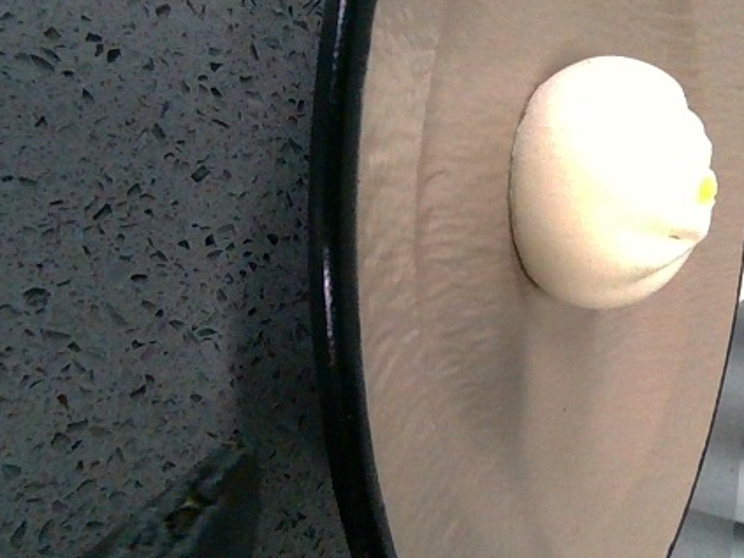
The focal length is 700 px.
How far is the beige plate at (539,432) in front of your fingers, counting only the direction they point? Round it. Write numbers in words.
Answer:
three inches
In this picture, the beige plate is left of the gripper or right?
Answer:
right
